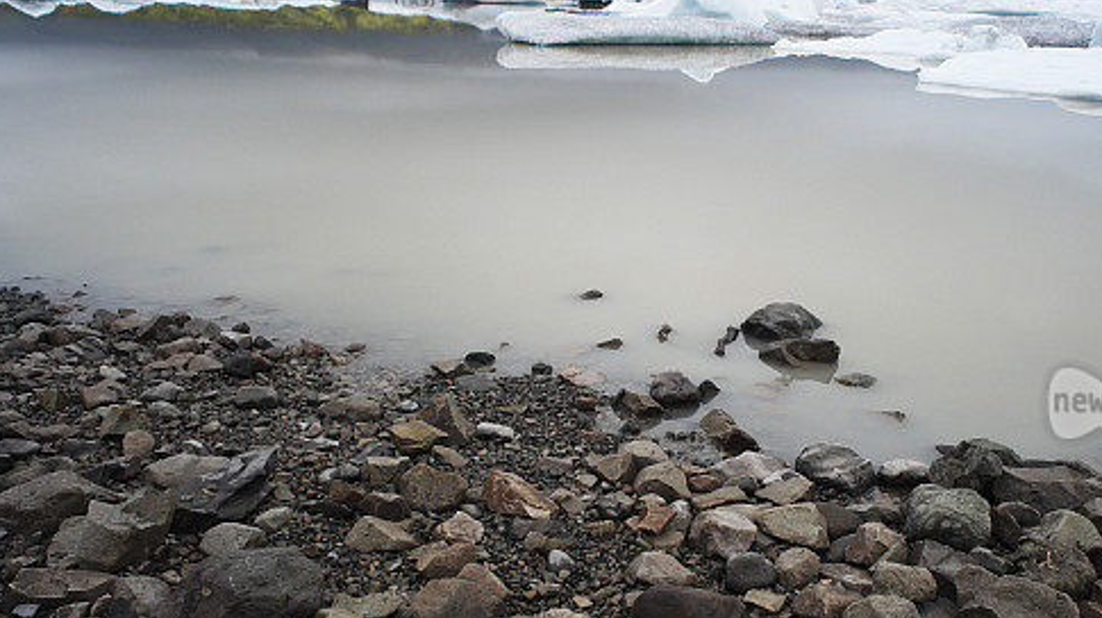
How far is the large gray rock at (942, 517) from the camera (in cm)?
299.2
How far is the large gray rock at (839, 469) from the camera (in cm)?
338.9
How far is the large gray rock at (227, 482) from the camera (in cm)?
298.6
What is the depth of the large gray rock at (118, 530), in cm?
262.5
